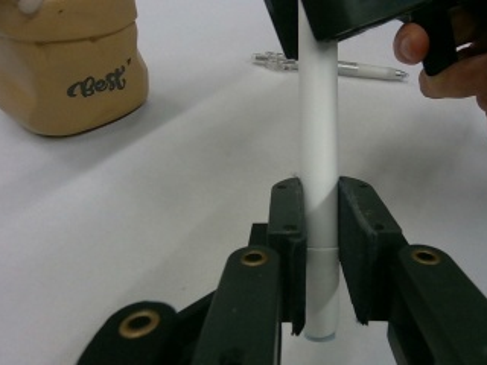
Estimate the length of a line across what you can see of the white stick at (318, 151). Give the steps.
True size ~ 8.4 cm
Endpoints: (317, 43), (320, 339)
Size in pixels = sqrt((320 - 317)**2 + (339 - 43)**2) = 296 px
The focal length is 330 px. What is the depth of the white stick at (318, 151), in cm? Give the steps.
Depth = focal length * true size / size in pixels = 330 * 8.4 / 296 = 9.4 cm
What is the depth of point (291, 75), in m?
0.294
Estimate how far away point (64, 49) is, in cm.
16.3
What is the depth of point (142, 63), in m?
0.211
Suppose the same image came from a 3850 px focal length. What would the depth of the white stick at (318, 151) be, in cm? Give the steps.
Depth = focal length * true size / size in pixels = 3850 * 8.4 / 296 = 109.3 cm
